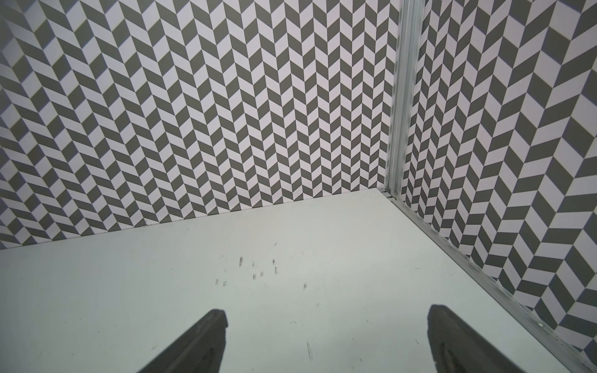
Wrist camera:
Prompt: The point at (149, 283) — depth (m)? Reply in plain English.
Response: The point at (149, 283) has a depth from the camera of 0.300 metres.

Prompt: The point at (216, 148) — depth (m)? Reply in plain English.
Response: The point at (216, 148) has a depth from the camera of 0.443 metres.

Prompt: The point at (466, 145) — depth (m)? Reply in plain English.
Response: The point at (466, 145) has a depth from the camera of 0.340 metres.

Prompt: The point at (77, 243) — depth (m)? Reply in plain English.
Response: The point at (77, 243) has a depth from the camera of 0.392 metres.

Prompt: The point at (501, 207) — depth (m)? Reply in plain English.
Response: The point at (501, 207) has a depth from the camera of 0.301 metres.

Prompt: The point at (520, 182) — depth (m)? Reply in plain English.
Response: The point at (520, 182) has a depth from the camera of 0.273 metres.

Prompt: What's the depth to the point at (316, 72) (m)? Reply in plain English.
Response: The camera sees the point at (316, 72) at a depth of 0.424 metres.

